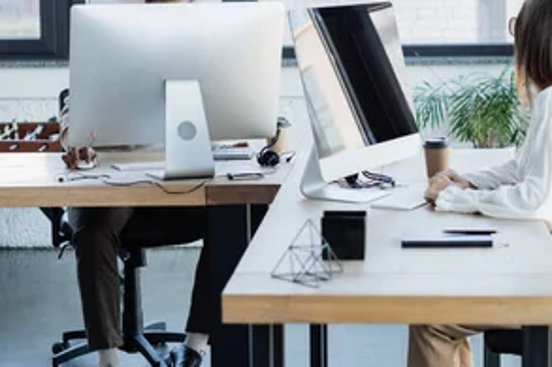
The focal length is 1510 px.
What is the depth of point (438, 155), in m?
3.811
